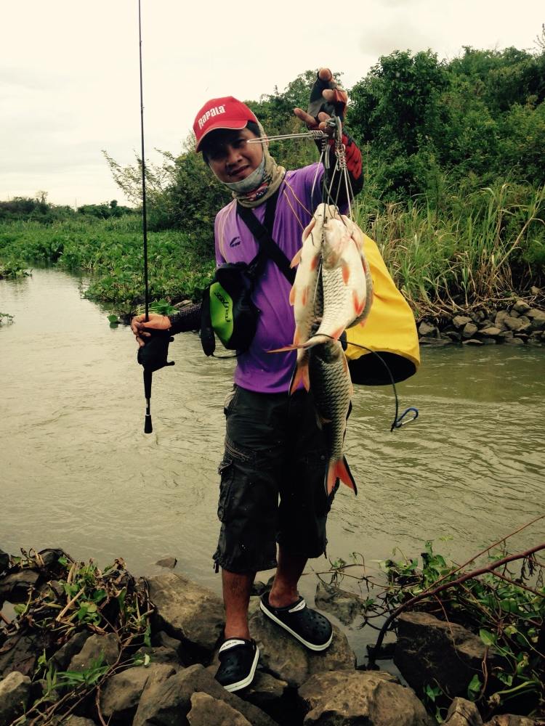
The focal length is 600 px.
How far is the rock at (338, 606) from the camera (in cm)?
288.3
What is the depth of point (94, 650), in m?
2.32
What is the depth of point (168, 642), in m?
2.54
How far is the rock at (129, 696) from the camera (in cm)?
215.8
